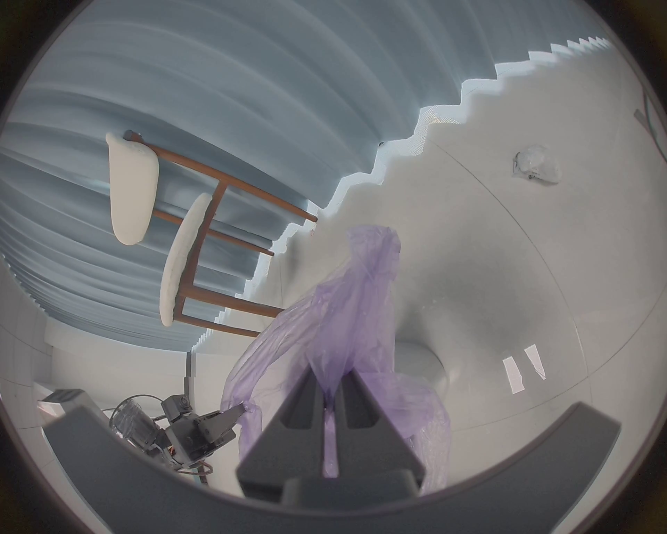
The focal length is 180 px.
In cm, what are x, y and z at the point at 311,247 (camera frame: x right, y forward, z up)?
(-8.8, 71.8, 8.3)

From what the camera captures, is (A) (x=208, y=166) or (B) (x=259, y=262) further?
(B) (x=259, y=262)

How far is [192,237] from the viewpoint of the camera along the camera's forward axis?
0.32 m

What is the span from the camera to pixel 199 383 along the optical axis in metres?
1.85

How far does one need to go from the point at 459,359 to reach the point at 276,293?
74.9cm

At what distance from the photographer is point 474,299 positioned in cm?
29.7

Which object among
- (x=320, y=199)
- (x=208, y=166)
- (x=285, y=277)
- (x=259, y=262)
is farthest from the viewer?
(x=259, y=262)

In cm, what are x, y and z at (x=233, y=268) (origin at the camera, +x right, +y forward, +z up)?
(-54.0, 89.7, -0.5)

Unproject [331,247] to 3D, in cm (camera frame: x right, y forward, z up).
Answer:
(-0.7, 63.3, 7.1)

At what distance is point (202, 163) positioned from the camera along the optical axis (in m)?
0.43

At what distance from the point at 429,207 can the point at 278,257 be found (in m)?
0.72

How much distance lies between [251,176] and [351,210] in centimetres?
38.0

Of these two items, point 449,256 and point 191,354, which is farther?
point 191,354

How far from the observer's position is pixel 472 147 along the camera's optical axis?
347 mm

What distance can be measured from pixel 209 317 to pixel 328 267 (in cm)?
141.7

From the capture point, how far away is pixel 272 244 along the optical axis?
0.91m

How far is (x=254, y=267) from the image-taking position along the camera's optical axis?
0.97 meters

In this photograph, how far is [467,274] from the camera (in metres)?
0.32

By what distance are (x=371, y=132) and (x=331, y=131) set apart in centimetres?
18.7

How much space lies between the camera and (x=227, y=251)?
852mm

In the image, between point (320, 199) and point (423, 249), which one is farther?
point (320, 199)

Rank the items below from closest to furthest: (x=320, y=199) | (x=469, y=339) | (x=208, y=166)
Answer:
1. (x=469, y=339)
2. (x=208, y=166)
3. (x=320, y=199)

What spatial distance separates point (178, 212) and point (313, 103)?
2.140 feet
